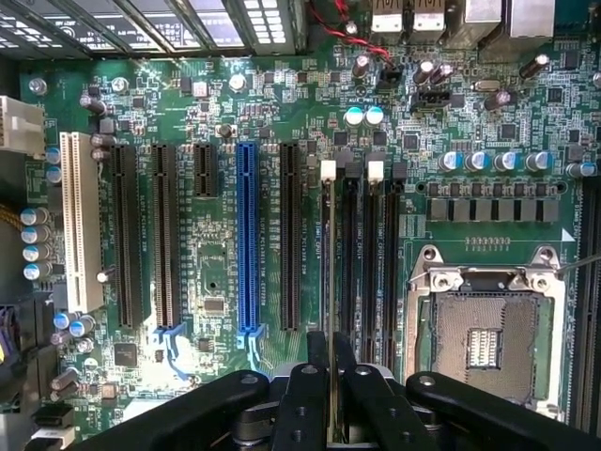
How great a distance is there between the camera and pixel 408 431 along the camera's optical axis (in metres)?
0.075

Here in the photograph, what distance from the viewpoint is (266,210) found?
0.601 ft

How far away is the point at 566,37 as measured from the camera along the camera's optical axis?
17.0 cm

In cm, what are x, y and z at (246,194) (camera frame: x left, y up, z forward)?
(2.5, 1.7, 17.7)

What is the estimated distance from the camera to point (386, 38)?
0.543 ft

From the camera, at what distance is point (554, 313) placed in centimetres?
17.9

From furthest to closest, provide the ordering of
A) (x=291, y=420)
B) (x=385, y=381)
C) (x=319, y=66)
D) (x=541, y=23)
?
(x=319, y=66)
(x=541, y=23)
(x=385, y=381)
(x=291, y=420)

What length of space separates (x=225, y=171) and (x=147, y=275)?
0.067 meters

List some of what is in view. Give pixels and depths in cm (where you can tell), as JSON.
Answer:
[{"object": "CPU socket", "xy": [484, 328], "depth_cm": 18.1}, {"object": "ram", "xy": [331, 273]}]

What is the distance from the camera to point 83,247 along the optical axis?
174 mm

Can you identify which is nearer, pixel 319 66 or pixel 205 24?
pixel 205 24

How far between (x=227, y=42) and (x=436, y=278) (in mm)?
145

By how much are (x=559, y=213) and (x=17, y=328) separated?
26.0 cm

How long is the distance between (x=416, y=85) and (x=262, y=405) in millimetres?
153

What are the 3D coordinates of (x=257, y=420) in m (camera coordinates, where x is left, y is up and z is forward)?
(0.011, -0.049, 0.094)

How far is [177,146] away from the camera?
183 millimetres

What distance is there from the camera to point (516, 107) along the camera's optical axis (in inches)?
6.84

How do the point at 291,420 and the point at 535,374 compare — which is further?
the point at 535,374
